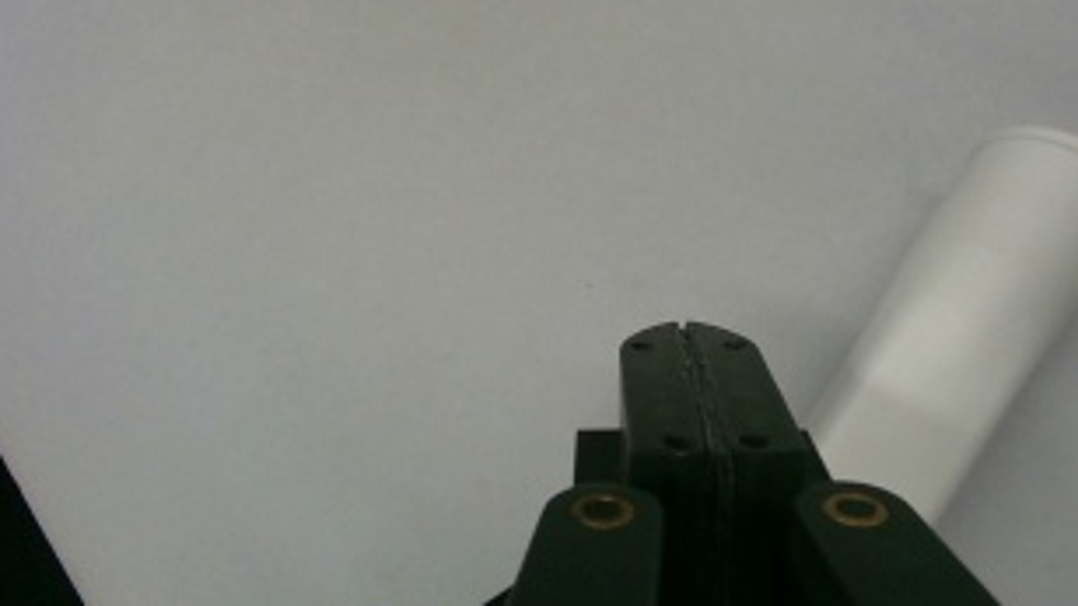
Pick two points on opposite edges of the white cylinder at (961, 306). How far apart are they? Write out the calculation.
Physical size: about 2.3 cm
Opposite edges: (900, 266), (1040, 359)
Size in the image = sqrt((1040 - 900)^2 + (359 - 266)^2) = 168 px
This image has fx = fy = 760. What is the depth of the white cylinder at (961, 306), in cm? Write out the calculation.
Distance = focal length * physical size / size in the image = 760 * 2.3 / 168 = 10.4 cm
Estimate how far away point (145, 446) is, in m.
0.149
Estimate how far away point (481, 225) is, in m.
0.152
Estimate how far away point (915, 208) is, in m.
0.132
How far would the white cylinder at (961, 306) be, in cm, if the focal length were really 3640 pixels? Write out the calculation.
Distance = focal length * physical size / size in the image = 3640 * 2.3 / 168 = 49.8 cm
